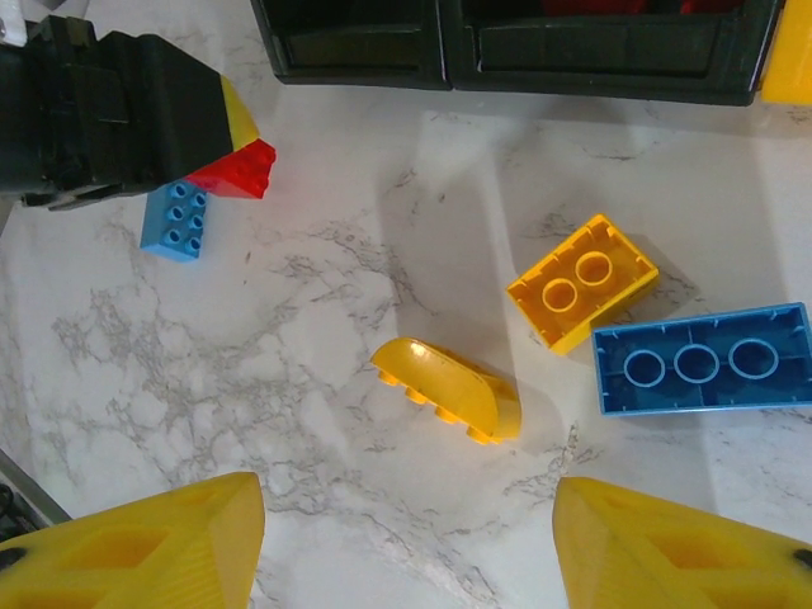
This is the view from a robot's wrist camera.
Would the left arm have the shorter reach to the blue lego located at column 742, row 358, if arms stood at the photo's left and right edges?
No.
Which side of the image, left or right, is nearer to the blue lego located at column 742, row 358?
Right.
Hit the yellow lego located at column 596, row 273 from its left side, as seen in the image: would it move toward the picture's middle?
No.
